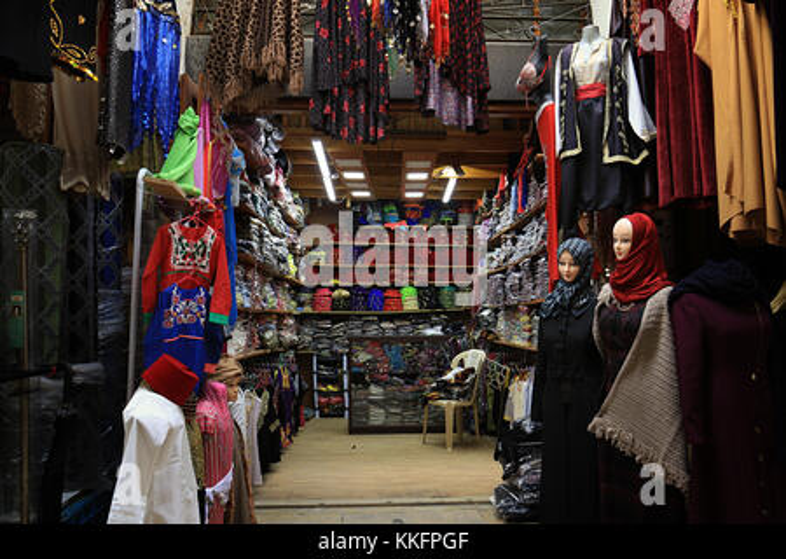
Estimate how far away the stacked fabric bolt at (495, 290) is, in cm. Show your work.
Opposite edges: (496, 274), (495, 307)
True size ≈ 38.5 cm
Size in pixels = √((496 - 495)² + (307 - 274)²) = 33 px
Focal length ≈ 540 px
Distance = focal length × true size / size in pixels = 540 × 38.5 / 33 = 630.0 cm
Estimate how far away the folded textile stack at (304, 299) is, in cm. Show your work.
Opposite edges: (305, 287), (305, 311)
True size ≈ 36.6 cm
Size in pixels = 311 - 287 = 24 px
Distance = focal length × true size / size in pixels = 540 × 36.6 / 24 = 823.5 cm
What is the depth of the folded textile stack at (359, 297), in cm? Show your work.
Opposite edges: (359, 286), (359, 311)
True size ≈ 37.6 cm
Size in pixels = 311 - 286 = 25 px
Distance = focal length × true size / size in pixels = 540 × 37.6 / 25 = 812.2 cm
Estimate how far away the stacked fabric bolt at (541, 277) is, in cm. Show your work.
Opposite edges: (541, 256), (541, 298)
True size ≈ 37.4 cm
Size in pixels = 298 - 256 = 42 px
Distance = focal length × true size / size in pixels = 540 × 37.4 / 42 = 480.9 cm
